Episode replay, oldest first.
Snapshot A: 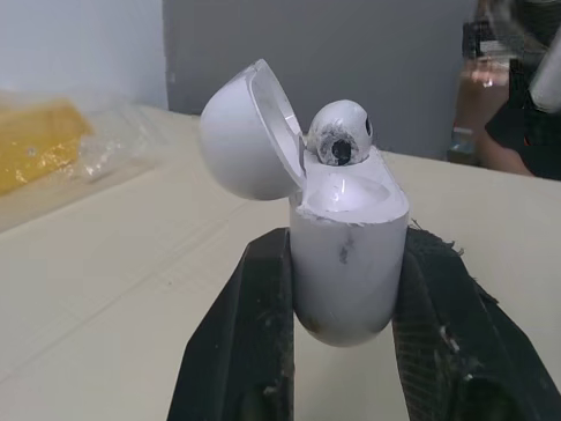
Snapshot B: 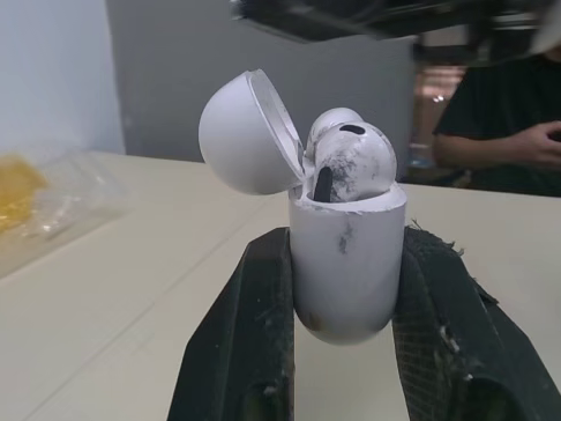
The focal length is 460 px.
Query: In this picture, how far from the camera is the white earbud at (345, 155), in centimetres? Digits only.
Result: 7.5
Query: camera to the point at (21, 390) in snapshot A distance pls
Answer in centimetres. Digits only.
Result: 24.8
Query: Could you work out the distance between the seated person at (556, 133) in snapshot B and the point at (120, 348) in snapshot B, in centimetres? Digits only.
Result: 82.7
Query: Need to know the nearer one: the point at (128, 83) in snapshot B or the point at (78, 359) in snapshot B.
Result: point at (78, 359) in snapshot B
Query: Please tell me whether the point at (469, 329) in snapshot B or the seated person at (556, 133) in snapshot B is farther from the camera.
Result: seated person at (556, 133) in snapshot B
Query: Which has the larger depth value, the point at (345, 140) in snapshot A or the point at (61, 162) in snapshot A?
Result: point at (61, 162) in snapshot A
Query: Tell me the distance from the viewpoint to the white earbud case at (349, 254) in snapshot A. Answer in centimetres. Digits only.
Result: 7.2
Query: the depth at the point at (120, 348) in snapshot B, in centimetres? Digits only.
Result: 32.1
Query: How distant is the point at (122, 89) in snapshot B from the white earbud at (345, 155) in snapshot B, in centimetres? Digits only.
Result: 94.2
